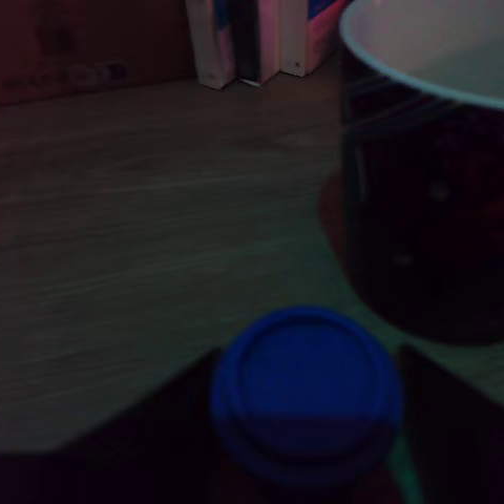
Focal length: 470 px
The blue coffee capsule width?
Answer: 1.4 inches
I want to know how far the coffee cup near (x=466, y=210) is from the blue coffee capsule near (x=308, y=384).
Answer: 2.0 inches
